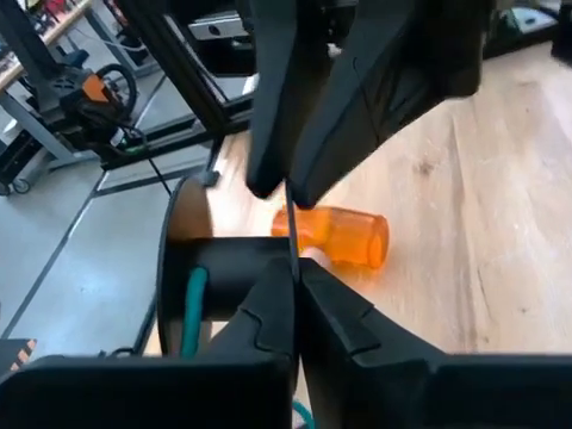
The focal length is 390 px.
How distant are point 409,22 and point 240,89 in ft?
1.932

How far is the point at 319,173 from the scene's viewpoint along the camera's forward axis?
0.357ft

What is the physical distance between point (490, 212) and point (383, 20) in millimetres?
270

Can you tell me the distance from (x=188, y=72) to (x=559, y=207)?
450 mm

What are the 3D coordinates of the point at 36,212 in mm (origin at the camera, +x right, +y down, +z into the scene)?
(-1833, -13, 2662)

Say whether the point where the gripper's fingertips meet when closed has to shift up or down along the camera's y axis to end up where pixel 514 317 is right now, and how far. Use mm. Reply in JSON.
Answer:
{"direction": "down", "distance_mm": 52}

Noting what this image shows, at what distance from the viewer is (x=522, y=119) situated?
38.1 centimetres

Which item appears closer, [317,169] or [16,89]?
[317,169]

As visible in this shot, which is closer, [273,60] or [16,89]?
[273,60]

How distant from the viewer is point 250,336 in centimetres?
6.2

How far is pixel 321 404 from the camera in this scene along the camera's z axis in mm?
77

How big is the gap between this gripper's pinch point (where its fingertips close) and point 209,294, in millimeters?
25

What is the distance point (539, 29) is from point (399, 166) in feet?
0.683

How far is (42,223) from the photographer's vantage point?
2496 mm

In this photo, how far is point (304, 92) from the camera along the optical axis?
5.04 inches

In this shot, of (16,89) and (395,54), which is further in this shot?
(16,89)

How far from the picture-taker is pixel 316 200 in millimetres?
112

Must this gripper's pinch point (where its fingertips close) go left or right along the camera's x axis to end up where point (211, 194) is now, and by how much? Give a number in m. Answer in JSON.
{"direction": "left", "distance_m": 0.104}

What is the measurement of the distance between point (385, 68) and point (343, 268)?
261mm

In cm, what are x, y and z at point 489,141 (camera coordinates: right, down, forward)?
(19.2, -7.0, 38.2)

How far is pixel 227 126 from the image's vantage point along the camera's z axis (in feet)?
1.952

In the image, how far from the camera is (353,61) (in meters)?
0.109

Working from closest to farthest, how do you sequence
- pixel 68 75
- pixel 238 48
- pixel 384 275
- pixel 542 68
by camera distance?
pixel 238 48 < pixel 384 275 < pixel 542 68 < pixel 68 75

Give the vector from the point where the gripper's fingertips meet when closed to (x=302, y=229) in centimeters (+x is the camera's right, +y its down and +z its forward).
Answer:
(1.3, -0.5, 23.9)

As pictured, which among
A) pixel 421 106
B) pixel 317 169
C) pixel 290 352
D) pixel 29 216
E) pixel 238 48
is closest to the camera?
pixel 290 352

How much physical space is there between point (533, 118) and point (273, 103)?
0.354 m

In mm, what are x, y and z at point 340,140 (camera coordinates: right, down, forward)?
(15, -21, 110)
